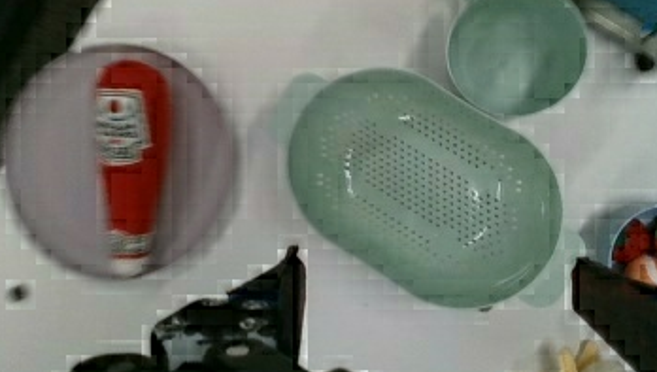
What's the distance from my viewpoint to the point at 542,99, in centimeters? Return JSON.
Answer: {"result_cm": 57.1}
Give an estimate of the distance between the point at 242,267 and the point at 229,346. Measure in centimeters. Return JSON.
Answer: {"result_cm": 50.1}
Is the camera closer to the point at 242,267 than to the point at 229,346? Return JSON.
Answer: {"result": false}
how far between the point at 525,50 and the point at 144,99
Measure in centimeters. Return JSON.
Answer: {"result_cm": 37.2}
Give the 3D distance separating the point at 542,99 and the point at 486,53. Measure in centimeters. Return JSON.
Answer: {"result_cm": 7.2}
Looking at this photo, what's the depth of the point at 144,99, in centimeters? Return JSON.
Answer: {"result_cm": 52.1}
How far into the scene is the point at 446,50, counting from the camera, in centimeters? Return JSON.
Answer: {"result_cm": 56.5}
